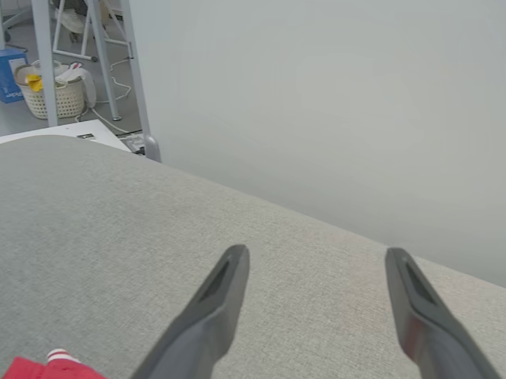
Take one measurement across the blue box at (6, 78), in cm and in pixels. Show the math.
Physical size ≈ 18.7 cm
Endpoints: (2, 50), (11, 102)
Apparent size = √((11 − 2)² + (102 − 50)²) = 53 px
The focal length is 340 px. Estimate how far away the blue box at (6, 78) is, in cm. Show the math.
Distance = focal length × physical size ÷ apparent size = 340 × 18.7 ÷ 53 = 120.0 cm
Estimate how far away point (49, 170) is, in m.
0.463
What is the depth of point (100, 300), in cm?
31.5
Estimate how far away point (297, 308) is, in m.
0.331
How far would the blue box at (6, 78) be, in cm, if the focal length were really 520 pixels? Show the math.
Distance = focal length × physical size ÷ apparent size = 520 × 18.7 ÷ 53 = 183.5 cm
